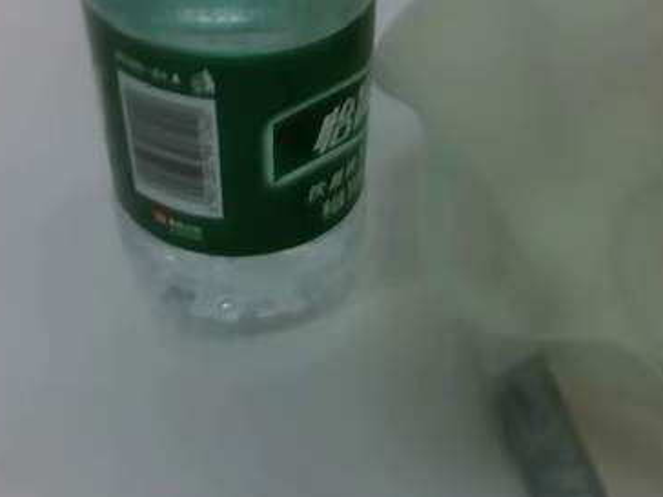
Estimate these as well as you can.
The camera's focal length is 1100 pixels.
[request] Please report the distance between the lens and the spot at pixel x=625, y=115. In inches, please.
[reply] about 12.3 inches
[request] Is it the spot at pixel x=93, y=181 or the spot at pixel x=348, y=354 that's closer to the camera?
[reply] the spot at pixel x=348, y=354
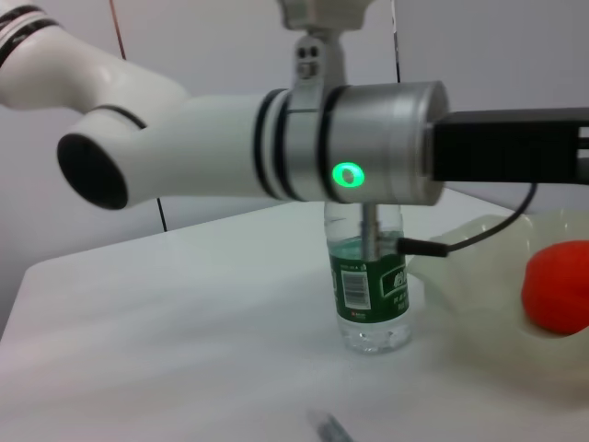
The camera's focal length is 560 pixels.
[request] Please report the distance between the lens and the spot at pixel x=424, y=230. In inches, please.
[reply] about 26.7 inches
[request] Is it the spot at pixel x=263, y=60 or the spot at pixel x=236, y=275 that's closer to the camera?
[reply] the spot at pixel x=236, y=275
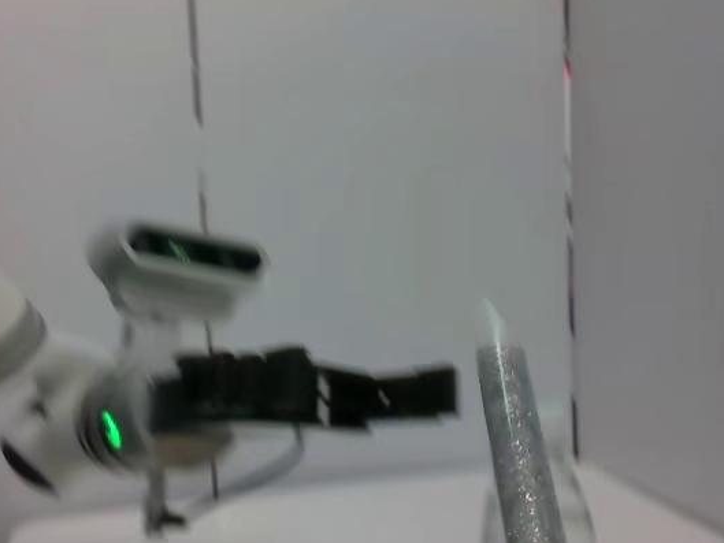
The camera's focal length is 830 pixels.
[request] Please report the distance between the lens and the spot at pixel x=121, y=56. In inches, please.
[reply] about 32.2 inches
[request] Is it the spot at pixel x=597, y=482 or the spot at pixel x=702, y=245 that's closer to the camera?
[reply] the spot at pixel x=702, y=245
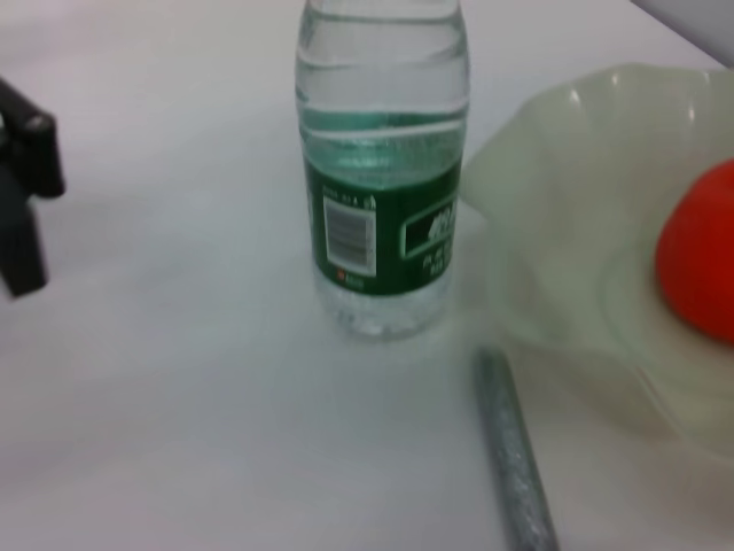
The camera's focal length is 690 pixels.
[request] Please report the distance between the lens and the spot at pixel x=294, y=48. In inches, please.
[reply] about 18.5 inches
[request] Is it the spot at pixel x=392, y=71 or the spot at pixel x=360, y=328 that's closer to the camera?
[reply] the spot at pixel x=392, y=71
